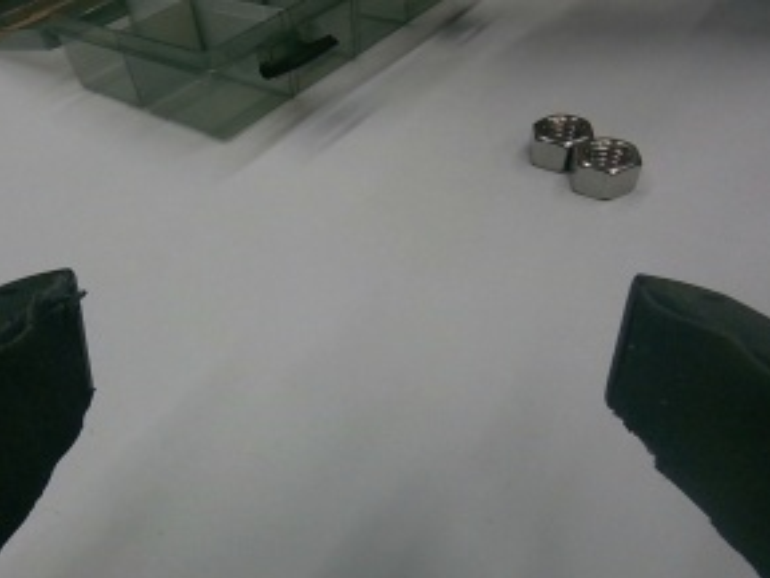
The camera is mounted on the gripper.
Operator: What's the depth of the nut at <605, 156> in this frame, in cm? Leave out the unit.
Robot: 20.7
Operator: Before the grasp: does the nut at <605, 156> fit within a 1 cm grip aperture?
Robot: no
